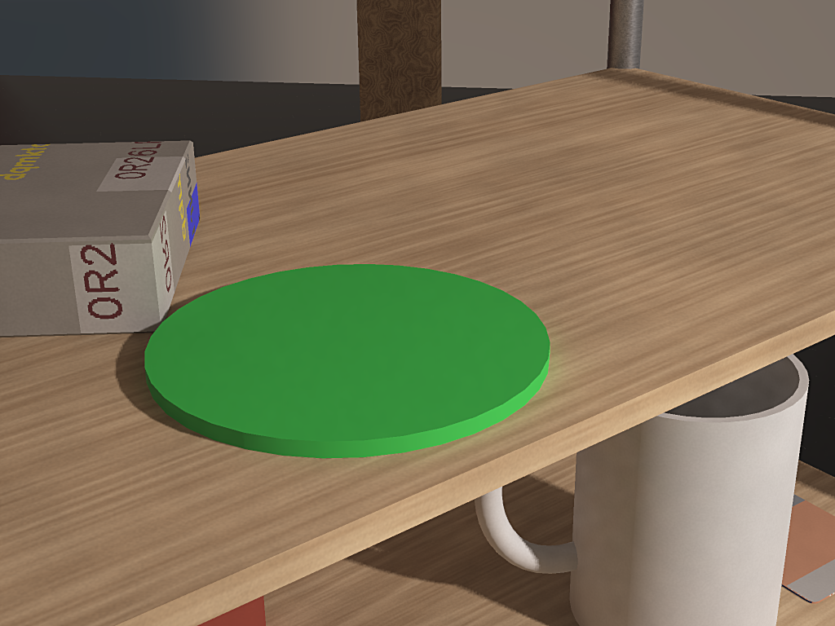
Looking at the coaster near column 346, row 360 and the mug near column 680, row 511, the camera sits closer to the coaster.
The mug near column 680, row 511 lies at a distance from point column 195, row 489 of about 0.203 m.
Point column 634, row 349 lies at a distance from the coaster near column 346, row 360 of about 0.070 m.
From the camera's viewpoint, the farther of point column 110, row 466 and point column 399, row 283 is point column 399, row 283.
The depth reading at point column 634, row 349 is 0.295 m.
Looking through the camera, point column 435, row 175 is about 0.421 m away.
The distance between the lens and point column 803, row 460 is 2.010 m.
